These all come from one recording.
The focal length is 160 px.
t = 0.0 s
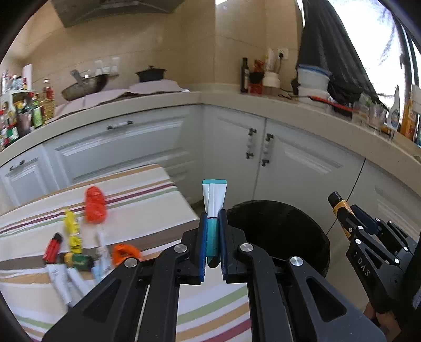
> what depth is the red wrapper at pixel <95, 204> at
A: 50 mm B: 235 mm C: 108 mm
B
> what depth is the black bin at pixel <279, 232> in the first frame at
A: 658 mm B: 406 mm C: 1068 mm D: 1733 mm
B
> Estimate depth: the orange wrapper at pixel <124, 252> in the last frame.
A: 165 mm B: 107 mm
A
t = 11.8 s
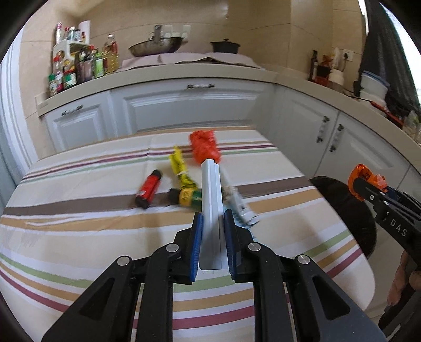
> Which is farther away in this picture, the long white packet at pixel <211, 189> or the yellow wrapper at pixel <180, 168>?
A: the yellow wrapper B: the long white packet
A
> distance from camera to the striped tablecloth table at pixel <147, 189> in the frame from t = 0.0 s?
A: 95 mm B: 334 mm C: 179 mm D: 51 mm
B
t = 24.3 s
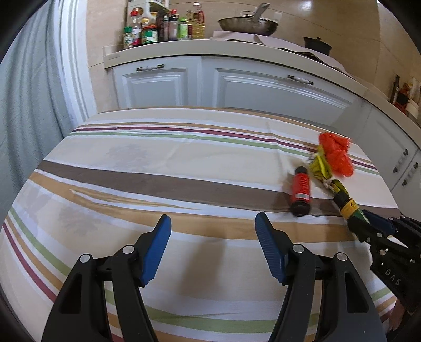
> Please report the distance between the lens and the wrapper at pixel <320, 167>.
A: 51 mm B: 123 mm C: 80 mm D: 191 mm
D
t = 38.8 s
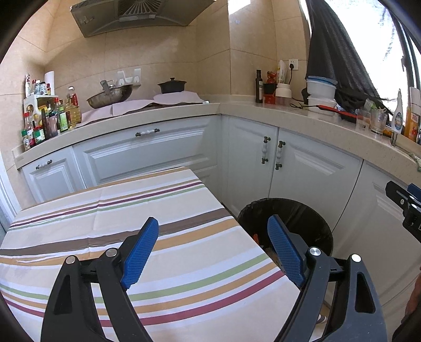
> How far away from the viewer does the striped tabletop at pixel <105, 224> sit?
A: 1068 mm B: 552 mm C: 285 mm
C
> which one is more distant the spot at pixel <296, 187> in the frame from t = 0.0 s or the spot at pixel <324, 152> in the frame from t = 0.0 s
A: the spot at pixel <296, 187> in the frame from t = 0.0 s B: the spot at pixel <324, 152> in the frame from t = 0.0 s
A
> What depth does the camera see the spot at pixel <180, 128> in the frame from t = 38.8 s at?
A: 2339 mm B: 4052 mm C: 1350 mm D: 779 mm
D
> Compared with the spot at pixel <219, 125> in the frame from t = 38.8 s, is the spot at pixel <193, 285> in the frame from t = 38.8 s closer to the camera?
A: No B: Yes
B
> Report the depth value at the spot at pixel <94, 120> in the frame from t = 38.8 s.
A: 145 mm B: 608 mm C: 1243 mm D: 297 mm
B
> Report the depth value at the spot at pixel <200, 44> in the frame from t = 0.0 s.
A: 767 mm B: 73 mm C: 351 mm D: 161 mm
A
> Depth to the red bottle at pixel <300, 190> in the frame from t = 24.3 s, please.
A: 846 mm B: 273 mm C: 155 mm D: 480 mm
C
